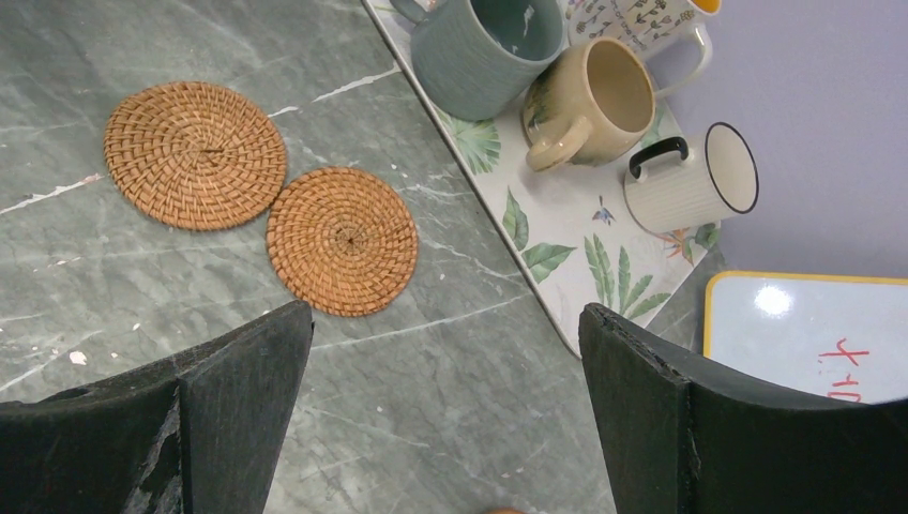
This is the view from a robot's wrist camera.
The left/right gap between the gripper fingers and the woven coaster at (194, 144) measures 6.3 in to the left.
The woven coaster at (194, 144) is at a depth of 11.3 in.
